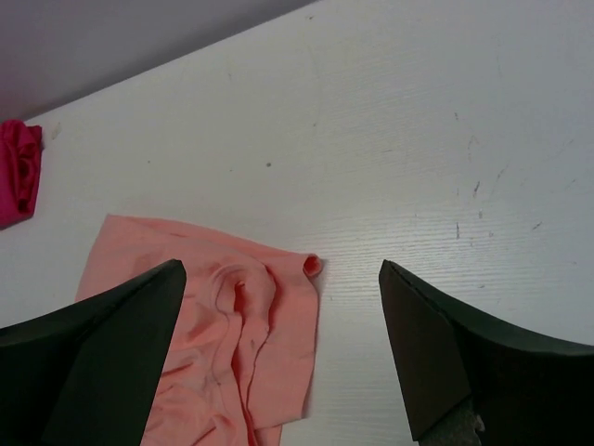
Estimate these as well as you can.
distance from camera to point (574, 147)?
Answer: 31.6 centimetres from the camera.
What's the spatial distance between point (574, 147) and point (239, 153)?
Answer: About 35.4 centimetres apart.
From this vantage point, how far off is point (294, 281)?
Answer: It's roughly 38.0 centimetres from the lens.
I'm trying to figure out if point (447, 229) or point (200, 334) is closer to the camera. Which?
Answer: Point (447, 229) sits closer.
